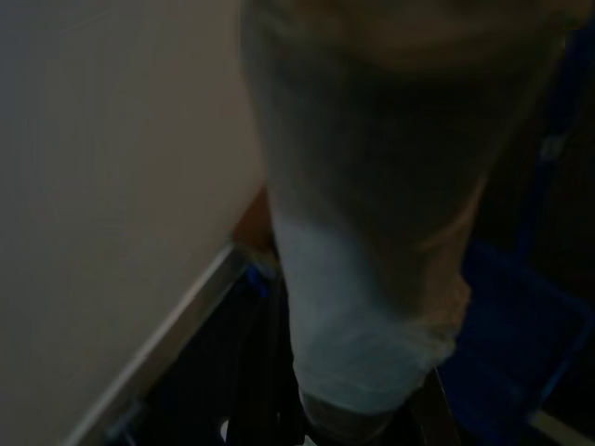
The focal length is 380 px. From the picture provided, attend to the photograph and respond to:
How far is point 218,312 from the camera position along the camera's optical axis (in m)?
0.760

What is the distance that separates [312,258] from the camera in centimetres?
5.4

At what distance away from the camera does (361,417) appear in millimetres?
62

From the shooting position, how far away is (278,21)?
0.135ft

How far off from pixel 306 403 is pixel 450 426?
0.083ft

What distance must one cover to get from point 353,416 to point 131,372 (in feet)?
2.510

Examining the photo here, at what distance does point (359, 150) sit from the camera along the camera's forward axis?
4.4cm

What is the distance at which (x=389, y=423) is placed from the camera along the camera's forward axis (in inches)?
2.63

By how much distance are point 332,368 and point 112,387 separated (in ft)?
2.516

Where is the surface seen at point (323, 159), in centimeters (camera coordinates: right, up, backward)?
(0.3, 0.7, -4.5)

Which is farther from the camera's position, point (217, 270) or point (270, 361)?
point (217, 270)

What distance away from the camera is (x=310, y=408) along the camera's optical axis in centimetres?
6.5

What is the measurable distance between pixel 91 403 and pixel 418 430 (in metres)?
0.767

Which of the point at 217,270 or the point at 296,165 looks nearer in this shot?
the point at 296,165

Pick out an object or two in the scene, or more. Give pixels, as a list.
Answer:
- brush handle (552,147)

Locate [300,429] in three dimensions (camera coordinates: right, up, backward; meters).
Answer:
(0.000, -0.037, -0.067)

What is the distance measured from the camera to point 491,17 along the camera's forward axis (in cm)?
4.0

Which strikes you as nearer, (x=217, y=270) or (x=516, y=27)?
(x=516, y=27)
